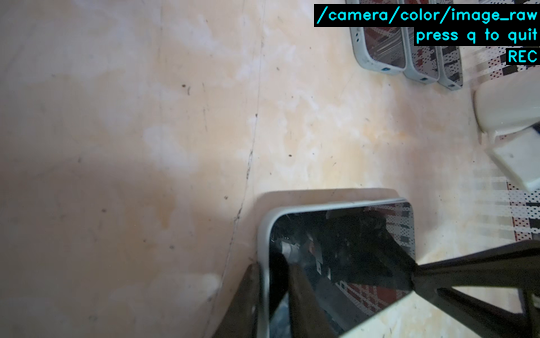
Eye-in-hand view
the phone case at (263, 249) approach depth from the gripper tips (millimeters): 7
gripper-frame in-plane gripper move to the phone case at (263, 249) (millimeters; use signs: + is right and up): -5, +10
